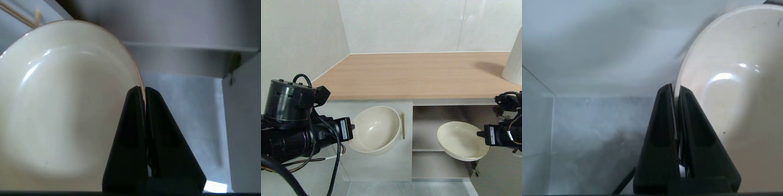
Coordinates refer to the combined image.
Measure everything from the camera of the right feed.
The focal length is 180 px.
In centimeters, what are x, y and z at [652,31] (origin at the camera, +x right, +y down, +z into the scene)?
(0.0, -9.6, 26.5)

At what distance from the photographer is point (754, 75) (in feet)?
0.502

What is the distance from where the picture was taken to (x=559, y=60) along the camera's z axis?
1.118 feet

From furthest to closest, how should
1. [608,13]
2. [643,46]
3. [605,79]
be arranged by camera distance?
[605,79], [643,46], [608,13]

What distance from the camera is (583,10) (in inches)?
8.21

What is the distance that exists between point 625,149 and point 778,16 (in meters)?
0.752

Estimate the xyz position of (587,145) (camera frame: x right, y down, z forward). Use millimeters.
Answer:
(-265, 192, 746)

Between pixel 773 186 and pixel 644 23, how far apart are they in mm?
224

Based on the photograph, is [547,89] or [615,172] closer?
[547,89]

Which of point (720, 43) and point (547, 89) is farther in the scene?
point (547, 89)

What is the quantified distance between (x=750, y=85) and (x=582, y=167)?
740 mm

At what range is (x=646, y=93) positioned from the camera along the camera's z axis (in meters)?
0.687

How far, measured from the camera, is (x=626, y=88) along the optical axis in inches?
23.57

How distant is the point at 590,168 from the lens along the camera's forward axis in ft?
2.424

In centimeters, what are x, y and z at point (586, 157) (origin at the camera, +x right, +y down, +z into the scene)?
(-26.7, 23.7, 73.9)

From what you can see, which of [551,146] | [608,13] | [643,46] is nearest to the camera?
[608,13]

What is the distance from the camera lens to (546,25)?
231 millimetres

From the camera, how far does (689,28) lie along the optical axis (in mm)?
263

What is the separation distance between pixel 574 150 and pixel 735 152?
71.0cm

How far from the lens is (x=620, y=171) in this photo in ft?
2.524

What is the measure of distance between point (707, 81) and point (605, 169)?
71.8cm

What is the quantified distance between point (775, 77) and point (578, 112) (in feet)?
2.397

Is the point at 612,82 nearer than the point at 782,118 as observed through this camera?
No
